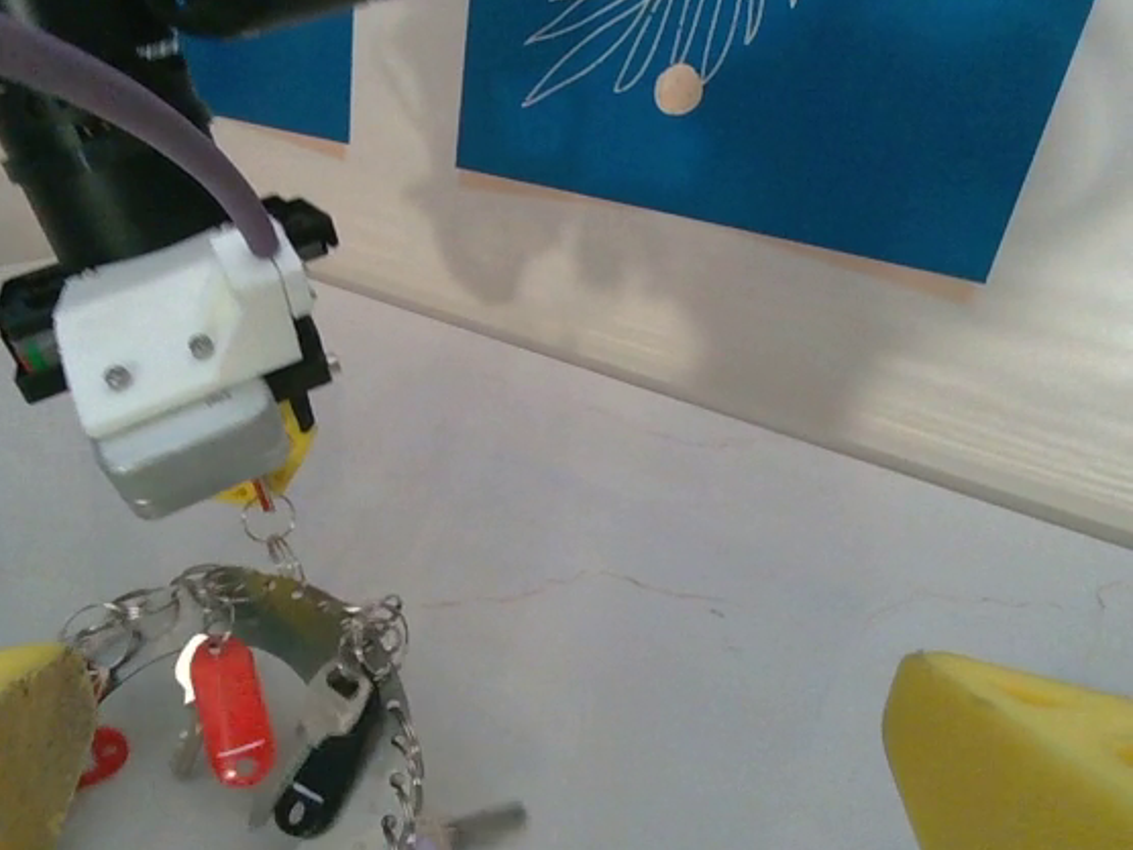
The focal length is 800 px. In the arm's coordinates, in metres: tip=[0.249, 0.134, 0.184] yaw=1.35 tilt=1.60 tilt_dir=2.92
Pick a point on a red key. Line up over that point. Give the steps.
Red key: at (233, 718)
Where the gripper would land: below the picture
Offset right in the picture ≈ -0.069 m
Offset up in the picture ≈ 0.120 m
Picture right, in the arm's axes = (cos(yaw), sin(yaw)) = (cos(1.35), sin(1.35)) = (0.219, 0.976)
Picture up, in the arm's axes = (-sin(yaw), cos(yaw)) = (-0.976, 0.219)
Move = offset right × picture right + offset up × picture up = -0.069 × (0.219, 0.976) + 0.120 × (-0.976, 0.219) = (-0.132, -0.041) m
Goal = tip + move = (0.249, 0.134) + (-0.132, -0.041) = (0.117, 0.093) m
Length of the move = √((-0.132)² + (-0.041)²) = 0.138 m
Lined up before moving (within 0.02 m)? 0.138 ≥ 0.02, so no
